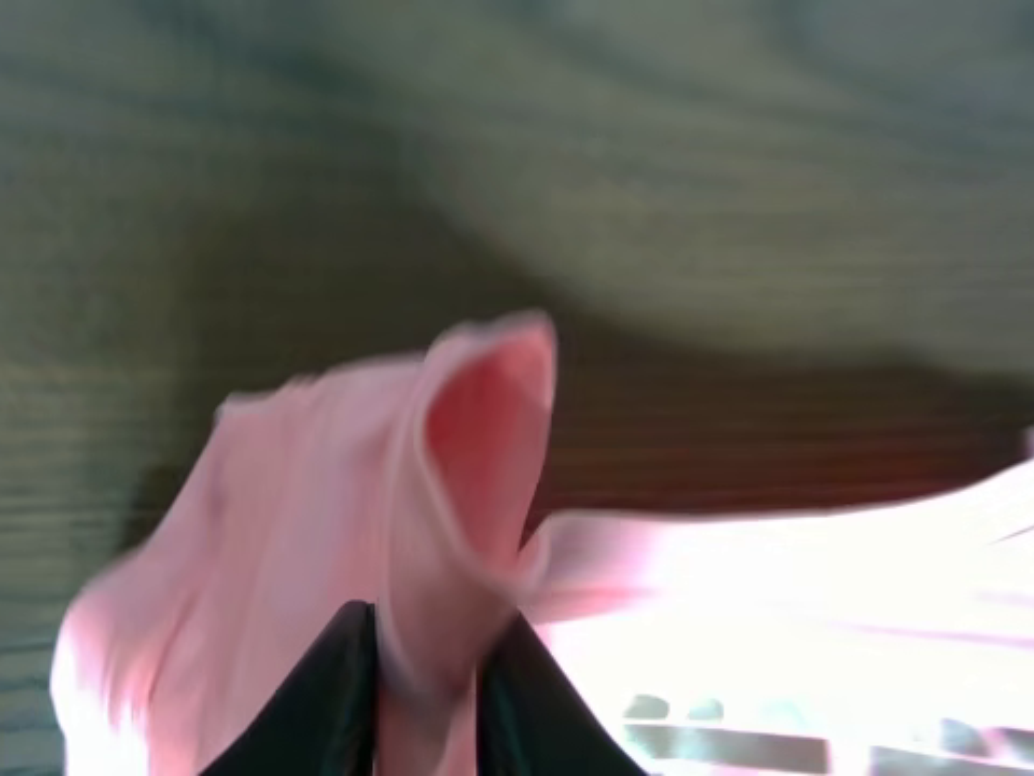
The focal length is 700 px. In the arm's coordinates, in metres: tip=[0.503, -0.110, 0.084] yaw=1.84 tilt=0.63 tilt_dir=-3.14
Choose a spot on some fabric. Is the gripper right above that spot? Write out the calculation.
Fabric: at (856, 639)
Going straight down, the gripper lands at: (413, 637)
Gap right in the image ≈ 0.151 m
Gap up in the image ≈ -0.022 m
Image right, in the arm's axes = (cos(yaw), sin(yaw)) = (cos(1.84), sin(1.84)) = (-0.266, 0.964)
Image up, in the arm's axes = (-sin(yaw), cos(yaw)) = (-0.964, -0.266)
Move = gap right × image right + gap up × image up = 0.151 × (-0.266, 0.964) + (-0.022) × (-0.964, -0.266) = (-0.019, 0.151) m
Goal = tip + move = (0.503, -0.110) + (-0.019, 0.151) = (0.484, 0.041) m
Distance to move = √((-0.019)² + 0.151²) = 0.152 m
Lined up (within 0.02 m)? 0.152 ≥ 0.02, so no
